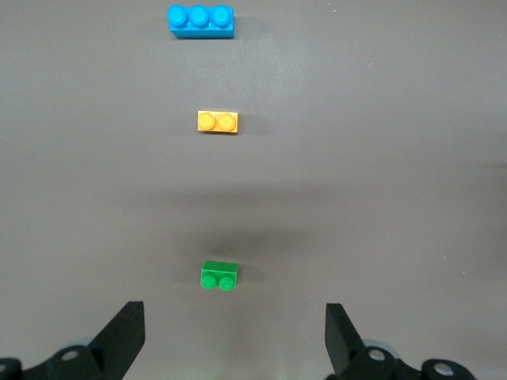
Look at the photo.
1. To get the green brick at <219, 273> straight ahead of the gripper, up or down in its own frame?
down
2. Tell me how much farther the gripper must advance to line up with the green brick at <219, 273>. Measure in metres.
0.366
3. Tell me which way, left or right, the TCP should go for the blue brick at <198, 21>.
left
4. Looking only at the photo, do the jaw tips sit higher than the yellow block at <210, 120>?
no
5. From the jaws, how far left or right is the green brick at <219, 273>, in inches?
left: 2.2
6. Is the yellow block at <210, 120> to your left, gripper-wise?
yes
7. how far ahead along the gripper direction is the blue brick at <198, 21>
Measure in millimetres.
301
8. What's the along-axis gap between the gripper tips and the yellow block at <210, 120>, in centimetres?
32.6
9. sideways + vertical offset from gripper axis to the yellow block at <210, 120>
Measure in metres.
left: 0.061, up: 0.147
